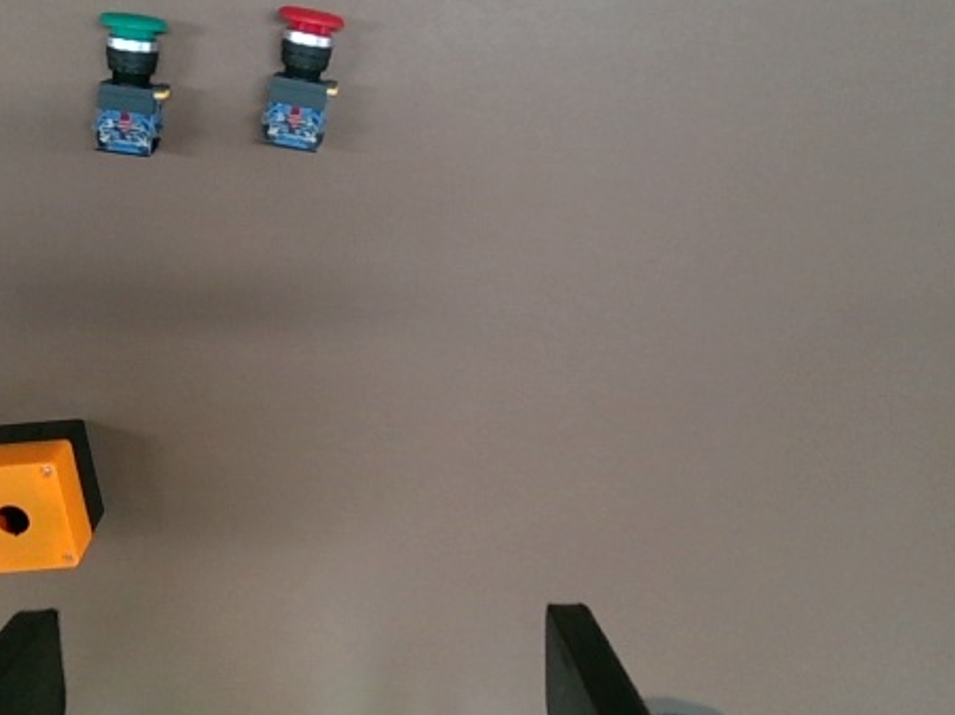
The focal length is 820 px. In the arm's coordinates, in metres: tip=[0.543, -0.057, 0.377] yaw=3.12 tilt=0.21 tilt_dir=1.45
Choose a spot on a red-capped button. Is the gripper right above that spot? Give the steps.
Red-capped button: at (304, 75)
Spot straight below the gripper: (347, 226)
Error right in the image ≈ -0.023 m
Error up in the image ≈ 0.095 m
Image right, in the arm's axes = (cos(yaw), sin(yaw)) = (cos(3.12), sin(3.12)) = (-1.000, 0.022)
Image up, in the arm's axes = (-sin(yaw), cos(yaw)) = (-0.022, -1.000)
Move = error right × image right + error up × image up = -0.023 × (-1.000, 0.022) + 0.095 × (-0.022, -1.000) = (0.021, -0.096) m
Target = tip + move = (0.543, -0.057) + (0.021, -0.096) = (0.564, -0.153) m
Distance to move = √(0.021² + (-0.096)²) = 0.098 m
Lined up (within 0.02 m)? 0.098 ≥ 0.02, so no
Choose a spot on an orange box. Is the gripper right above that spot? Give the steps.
Orange box: at (26, 501)
Spot straight below the gripper: (347, 226)
Error right in the image ≈ -0.207 m
Error up in the image ≈ -0.162 m
Image right, in the arm's axes = (cos(yaw), sin(yaw)) = (cos(3.12), sin(3.12)) = (-1.000, 0.022)
Image up, in the arm's axes = (-sin(yaw), cos(yaw)) = (-0.022, -1.000)
Move = error right × image right + error up × image up = -0.207 × (-1.000, 0.022) + (-0.162) × (-0.022, -1.000) = (0.211, 0.157) m
Target = tip + move = (0.543, -0.057) + (0.211, 0.157) = (0.754, 0.100) m
Distance to move = √(0.211² + 0.157²) = 0.263 m
Lined up (within 0.02 m)? 0.263 ≥ 0.02, so no
